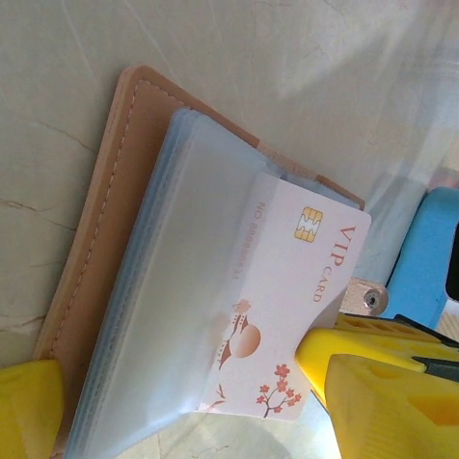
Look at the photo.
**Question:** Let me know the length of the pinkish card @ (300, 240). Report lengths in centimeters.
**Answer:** ~8.6 cm

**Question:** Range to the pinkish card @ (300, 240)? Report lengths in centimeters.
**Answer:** ~13.1 cm

